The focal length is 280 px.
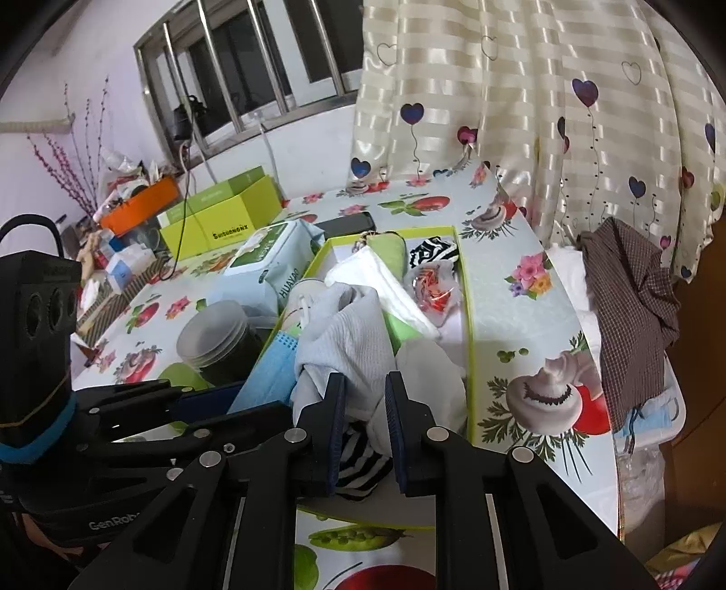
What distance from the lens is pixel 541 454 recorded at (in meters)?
0.13

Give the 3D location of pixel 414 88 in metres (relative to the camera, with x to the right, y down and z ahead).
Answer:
(0.091, -0.384, 0.370)

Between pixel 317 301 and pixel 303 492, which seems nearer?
pixel 303 492

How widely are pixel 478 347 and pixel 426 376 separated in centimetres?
9.1

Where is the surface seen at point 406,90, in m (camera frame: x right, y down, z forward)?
(0.077, -0.381, 0.375)

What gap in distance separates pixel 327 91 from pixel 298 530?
750 millimetres

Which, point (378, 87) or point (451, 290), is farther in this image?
point (378, 87)

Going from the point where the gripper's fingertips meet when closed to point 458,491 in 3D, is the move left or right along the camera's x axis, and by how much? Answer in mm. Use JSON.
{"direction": "right", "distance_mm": 22}

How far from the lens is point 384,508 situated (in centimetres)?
12.8

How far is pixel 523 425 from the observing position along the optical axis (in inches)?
5.79

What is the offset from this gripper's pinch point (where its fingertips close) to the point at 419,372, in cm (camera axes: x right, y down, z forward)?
(2.8, -0.4, 0.8)

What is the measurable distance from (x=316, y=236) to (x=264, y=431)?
0.28 meters

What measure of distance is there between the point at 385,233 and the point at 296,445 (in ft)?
0.87

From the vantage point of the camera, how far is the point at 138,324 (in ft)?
1.28

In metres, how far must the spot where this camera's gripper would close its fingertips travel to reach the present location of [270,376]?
0.06

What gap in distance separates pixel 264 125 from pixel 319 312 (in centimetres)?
61.2

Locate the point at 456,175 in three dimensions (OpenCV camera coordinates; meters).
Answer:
(0.184, -0.259, 0.480)

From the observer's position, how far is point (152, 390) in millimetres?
131

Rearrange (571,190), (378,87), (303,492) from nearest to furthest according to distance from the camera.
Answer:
(303,492), (378,87), (571,190)

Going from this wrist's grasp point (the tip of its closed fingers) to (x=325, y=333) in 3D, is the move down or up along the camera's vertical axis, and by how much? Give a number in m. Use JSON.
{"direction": "up", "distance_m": 0.025}

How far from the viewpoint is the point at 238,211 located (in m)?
0.48

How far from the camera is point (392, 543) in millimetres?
114

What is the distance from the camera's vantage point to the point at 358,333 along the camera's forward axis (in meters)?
0.14

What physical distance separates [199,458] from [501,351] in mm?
203

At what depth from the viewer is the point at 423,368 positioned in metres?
0.14

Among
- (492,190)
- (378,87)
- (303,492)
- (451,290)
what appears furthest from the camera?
(378,87)

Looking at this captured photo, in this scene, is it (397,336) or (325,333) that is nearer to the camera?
(325,333)
